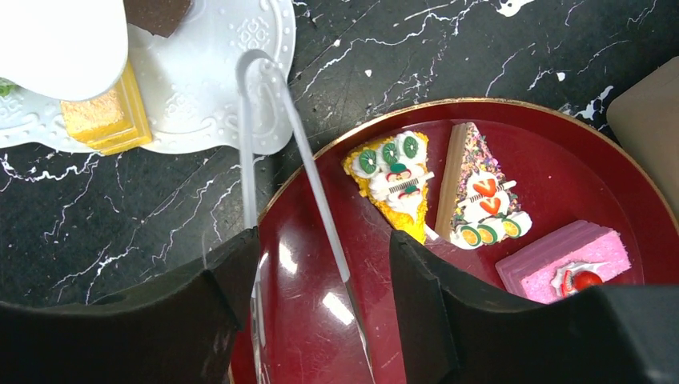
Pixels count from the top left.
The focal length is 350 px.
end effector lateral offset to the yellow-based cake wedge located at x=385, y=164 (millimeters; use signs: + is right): 33
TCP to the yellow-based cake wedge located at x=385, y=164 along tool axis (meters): 0.049
